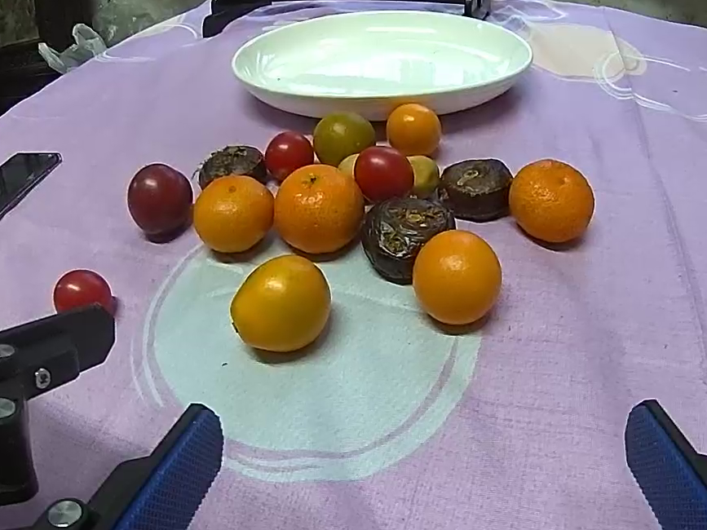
Operator: To start with the rightmost of the two items in the image, which should the arm pick up, the yellow-orange fruit at (281, 302) or the dark red plum?
Robot: the yellow-orange fruit
Operator: Between the lone red tomato at (83, 291) and the yellow-orange fruit at (281, 302), which has the larger pixel column number, counting from the image's left edge: the lone red tomato at (83, 291) or the yellow-orange fruit at (281, 302)?
Robot: the yellow-orange fruit
Operator: After a pan to centre the dark red plum that stops halfway, on which side of centre does the dark red plum remain, left or right?
Robot: left
